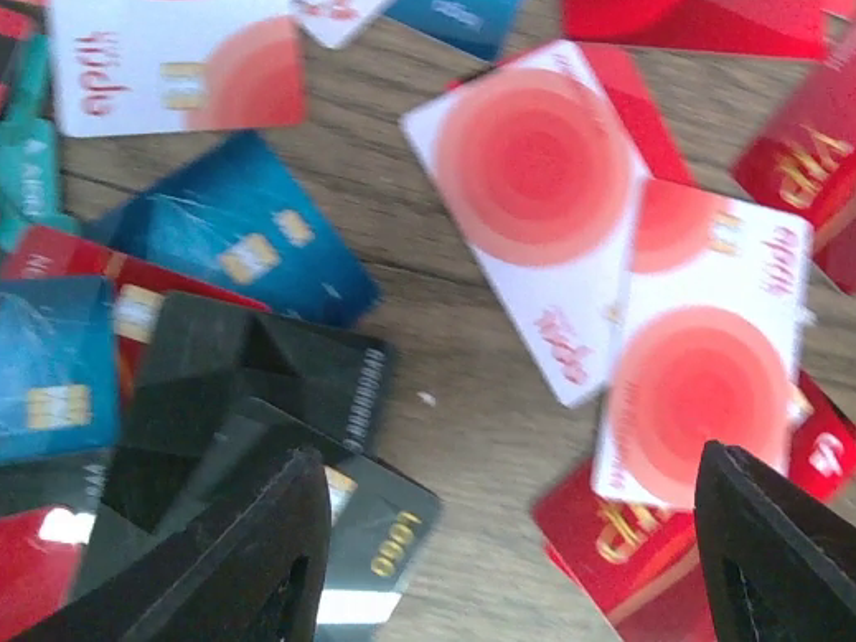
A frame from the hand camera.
Input: Suppose the photo fades out column by column, beginning on the left. Is the red credit card at 28,560 gone before the middle of the picture?
Output: yes
Input: To get rid of the red credit card at 28,560 with a single half-width crop, which side should I cut away, right or left?
Output: left
